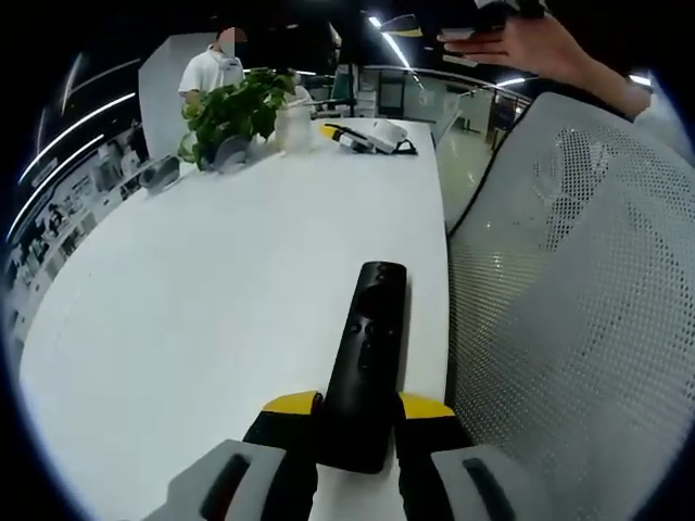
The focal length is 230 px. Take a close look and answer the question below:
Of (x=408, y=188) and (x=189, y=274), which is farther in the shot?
(x=408, y=188)

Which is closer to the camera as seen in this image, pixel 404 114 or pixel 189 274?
pixel 189 274

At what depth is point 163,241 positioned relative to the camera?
0.25 metres

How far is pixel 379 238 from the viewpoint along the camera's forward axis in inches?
9.15

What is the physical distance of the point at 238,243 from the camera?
0.23 meters

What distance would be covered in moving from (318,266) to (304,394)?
12.6 centimetres

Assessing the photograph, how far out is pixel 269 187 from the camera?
1.112ft

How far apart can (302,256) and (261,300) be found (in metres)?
0.06

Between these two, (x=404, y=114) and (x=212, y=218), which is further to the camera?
(x=404, y=114)

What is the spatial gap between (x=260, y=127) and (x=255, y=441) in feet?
2.26

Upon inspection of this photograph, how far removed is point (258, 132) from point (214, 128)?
0.441ft

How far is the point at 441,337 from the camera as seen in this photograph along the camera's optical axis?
0.15 metres

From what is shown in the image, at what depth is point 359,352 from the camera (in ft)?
0.37

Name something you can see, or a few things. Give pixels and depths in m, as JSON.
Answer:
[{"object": "pale jar", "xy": [293, 125], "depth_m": 0.460}, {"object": "potted plant", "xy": [234, 109], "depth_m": 0.414}, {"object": "white desk", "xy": [217, 283], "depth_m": 0.188}]

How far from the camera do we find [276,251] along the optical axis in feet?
0.72

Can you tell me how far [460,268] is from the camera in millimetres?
201

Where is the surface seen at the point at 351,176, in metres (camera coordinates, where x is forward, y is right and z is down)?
(0.357, -0.013, -0.167)

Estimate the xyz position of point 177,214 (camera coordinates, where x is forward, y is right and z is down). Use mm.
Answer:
(303, -325, -111)
